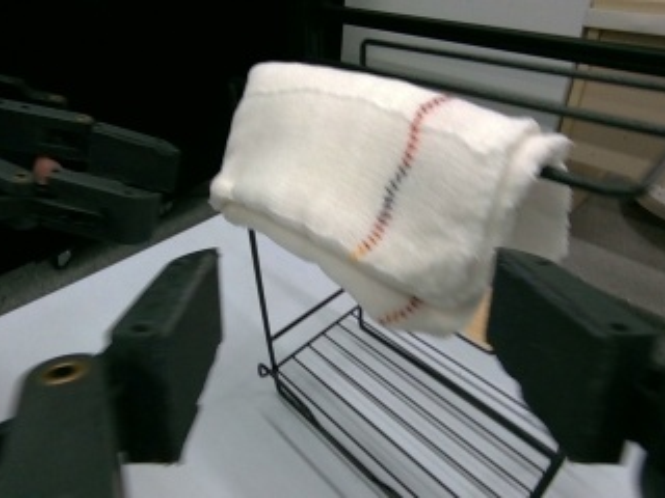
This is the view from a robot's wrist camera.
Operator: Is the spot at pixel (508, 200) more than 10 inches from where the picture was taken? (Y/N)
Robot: N.
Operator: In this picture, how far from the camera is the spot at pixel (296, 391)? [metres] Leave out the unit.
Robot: 0.387
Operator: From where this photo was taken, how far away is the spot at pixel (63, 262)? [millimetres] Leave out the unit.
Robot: 1487
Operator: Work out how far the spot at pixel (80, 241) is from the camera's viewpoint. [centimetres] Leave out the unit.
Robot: 153.3
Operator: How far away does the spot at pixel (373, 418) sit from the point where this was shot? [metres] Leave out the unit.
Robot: 0.366
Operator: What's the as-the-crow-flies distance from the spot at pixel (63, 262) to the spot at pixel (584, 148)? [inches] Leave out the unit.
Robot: 65.6
